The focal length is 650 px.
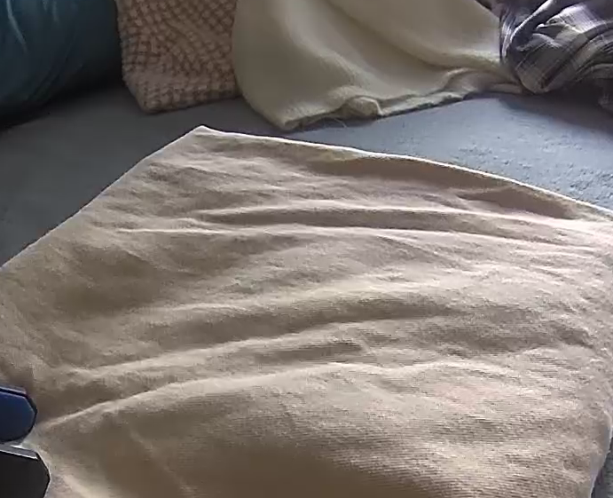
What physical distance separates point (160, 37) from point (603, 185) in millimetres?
493

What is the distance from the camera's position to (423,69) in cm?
56.5

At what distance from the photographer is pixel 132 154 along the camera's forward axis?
0.520 meters

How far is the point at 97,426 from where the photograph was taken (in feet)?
0.557

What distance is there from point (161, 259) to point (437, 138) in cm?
24.9

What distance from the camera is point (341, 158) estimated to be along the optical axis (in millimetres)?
296

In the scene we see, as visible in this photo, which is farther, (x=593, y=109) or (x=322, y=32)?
(x=322, y=32)

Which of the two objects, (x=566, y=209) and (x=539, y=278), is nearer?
(x=539, y=278)

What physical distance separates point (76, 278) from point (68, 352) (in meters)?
0.035

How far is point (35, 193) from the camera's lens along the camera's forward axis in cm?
48.3

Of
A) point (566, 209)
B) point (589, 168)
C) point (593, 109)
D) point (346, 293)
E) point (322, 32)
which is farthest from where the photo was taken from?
point (322, 32)

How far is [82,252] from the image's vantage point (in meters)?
0.254

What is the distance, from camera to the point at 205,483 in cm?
15.2

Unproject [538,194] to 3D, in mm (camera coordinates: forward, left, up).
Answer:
(269, -99, 26)

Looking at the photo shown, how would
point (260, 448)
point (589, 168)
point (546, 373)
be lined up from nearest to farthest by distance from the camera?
point (260, 448), point (546, 373), point (589, 168)

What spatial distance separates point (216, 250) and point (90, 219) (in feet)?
0.211

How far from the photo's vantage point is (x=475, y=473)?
6.06 inches

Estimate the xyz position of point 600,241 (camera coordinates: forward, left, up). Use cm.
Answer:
(24.3, -11.6, 0.8)

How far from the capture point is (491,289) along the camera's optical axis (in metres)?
0.219

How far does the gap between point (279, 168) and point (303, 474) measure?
174 mm

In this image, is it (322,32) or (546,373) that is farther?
(322,32)

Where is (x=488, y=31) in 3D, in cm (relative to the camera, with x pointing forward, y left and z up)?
(58.1, -17.4, 20.4)

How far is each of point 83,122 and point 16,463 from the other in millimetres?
525
